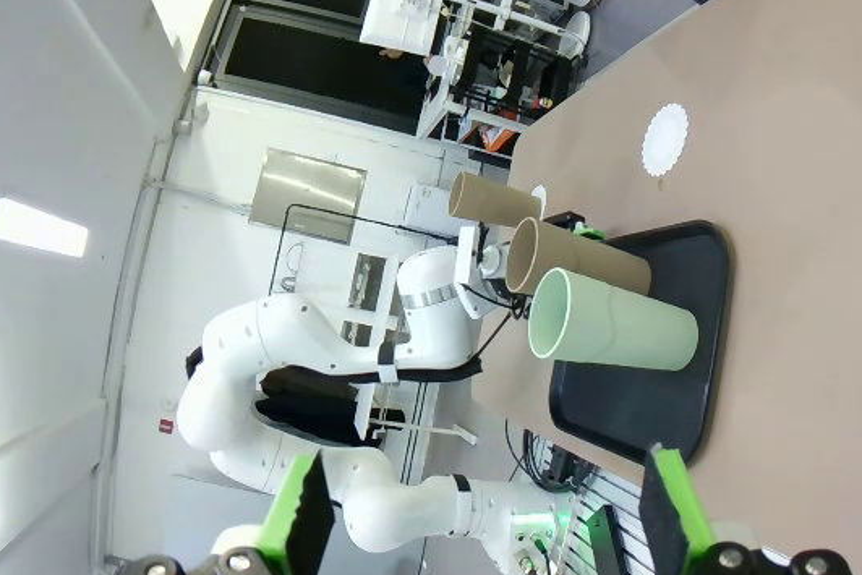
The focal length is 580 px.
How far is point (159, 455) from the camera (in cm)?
393.0
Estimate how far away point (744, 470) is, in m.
0.458
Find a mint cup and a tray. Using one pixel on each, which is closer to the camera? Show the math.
Mint cup: pixel (585, 321), depth ≈ 51.0 cm
Tray: pixel (624, 410), depth ≈ 66.4 cm
Depths: 51.0 < 66.4
Answer: mint cup
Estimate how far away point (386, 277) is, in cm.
433.7
